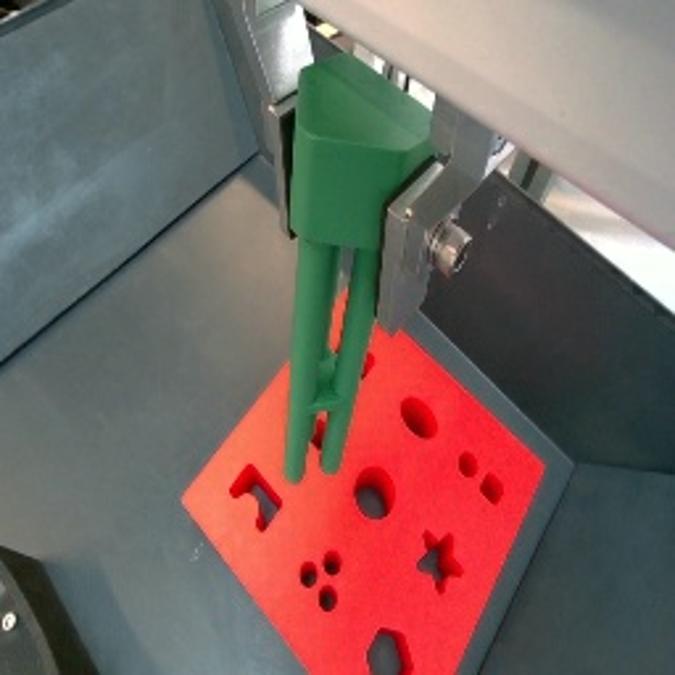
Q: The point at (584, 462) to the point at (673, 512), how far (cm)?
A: 8.3 cm.
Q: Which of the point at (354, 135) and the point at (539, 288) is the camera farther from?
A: The point at (539, 288).
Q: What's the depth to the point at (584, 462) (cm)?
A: 41.7 cm.
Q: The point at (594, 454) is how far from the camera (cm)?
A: 40.8 cm.
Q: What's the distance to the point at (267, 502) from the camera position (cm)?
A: 39.0 cm.
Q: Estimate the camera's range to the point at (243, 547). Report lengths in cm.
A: 33.4 cm.
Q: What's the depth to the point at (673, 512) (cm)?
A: 34.0 cm.
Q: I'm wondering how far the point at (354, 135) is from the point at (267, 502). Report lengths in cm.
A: 32.5 cm.
